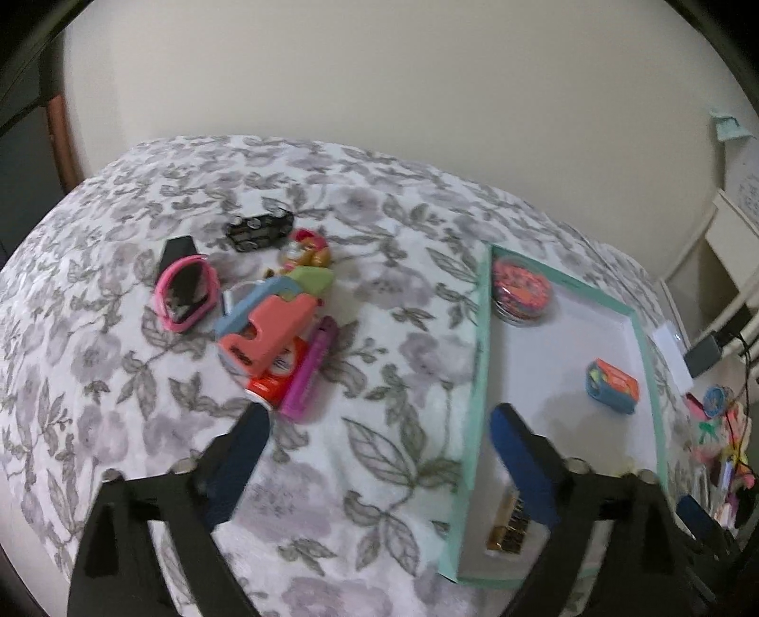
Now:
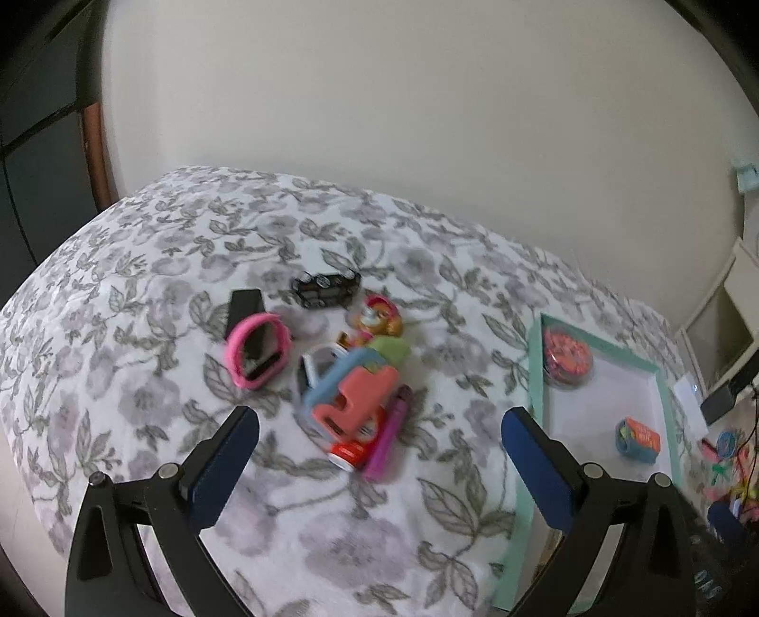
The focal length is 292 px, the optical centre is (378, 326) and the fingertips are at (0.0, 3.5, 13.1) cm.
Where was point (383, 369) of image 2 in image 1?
[298, 297]
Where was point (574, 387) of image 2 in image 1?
[532, 323]
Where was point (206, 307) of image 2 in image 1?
[149, 263]
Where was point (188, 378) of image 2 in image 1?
[128, 331]
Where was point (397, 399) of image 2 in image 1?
[318, 331]
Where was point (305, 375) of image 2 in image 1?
[223, 310]
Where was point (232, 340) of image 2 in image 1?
[159, 284]
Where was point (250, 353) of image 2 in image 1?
[182, 299]
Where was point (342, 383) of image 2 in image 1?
[252, 312]
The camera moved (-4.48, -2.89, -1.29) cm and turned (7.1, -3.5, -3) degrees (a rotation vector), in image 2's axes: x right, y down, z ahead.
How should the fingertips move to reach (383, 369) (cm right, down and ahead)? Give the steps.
Same point in image 1: (298, 297)
Lens distortion: small
Without the rotation = (298, 297) rotated by (-7.1, 3.5, 3) degrees = (318, 330)
Parallax in x = 318 - 383 = -65 px
Pixels from centre = 318 - 378 = -60 px
Depth = (focal length * move right - pixels from centre * move ahead) / parallax = (292 * (-4.48) - (-60) * (-1.29)) / (-65) = (-1308.16 - 77.4) / (-65) = -1385.56 / (-65) = 21.3 cm
Right of the camera = (x - centre x) * depth / focal length = (383 - 378) * 21.3 / 292 = 0.4 cm
Down from the camera = (y - centre y) * depth / focal length = (369 - 326) * 21.3 / 292 = 3.1 cm
Offset = (right, down, depth) - fingertips = (0.4, 3.1, 21.3) - (0.0, 3.5, 13.1) = (0.4, -0.4, 8.2) cm
Between the fingers? no
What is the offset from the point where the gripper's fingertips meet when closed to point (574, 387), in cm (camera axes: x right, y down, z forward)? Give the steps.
Same point in image 1: (532, 323)
Lens distortion: too large to triangulate
Depth by eye ~ 25.8 cm
Right of the camera ~ 21.2 cm
Down from the camera ~ 6.7 cm
Offset = (right, down, depth) - fingertips = (21.2, 6.7, 25.8) - (0.0, 3.5, 13.1) = (21.2, 3.2, 12.7) cm
Between the fingers? no
